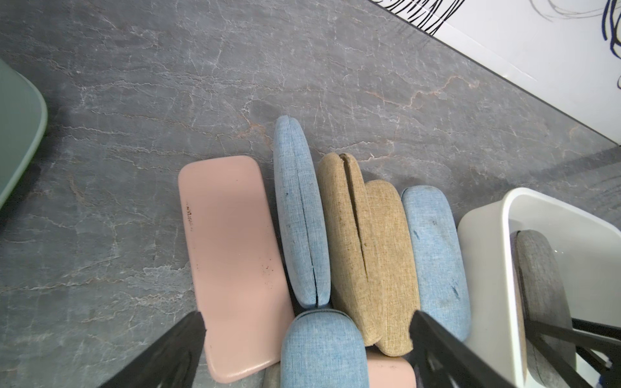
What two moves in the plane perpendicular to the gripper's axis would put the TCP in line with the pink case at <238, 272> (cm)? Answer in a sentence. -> The in-plane displacement from the gripper axis to the pink case at <238, 272> amounts to 5.6 centimeters left and 4.1 centimeters down.
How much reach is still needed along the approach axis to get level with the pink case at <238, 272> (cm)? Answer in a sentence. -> To be level with the pink case at <238, 272>, the gripper must still advance 6.7 centimeters.
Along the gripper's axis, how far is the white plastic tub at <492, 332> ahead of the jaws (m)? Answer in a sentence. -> In the gripper's forward direction, the gap from the tips to the white plastic tub at <492, 332> measures 0.070 meters.
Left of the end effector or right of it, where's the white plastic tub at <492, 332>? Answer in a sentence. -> To grasp the white plastic tub at <492, 332>, the jaws have to slide right.
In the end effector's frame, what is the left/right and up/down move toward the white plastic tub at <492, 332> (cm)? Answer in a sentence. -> To center the white plastic tub at <492, 332> on the tool axis, the gripper moves 18.0 centimeters right and 11.8 centimeters down.
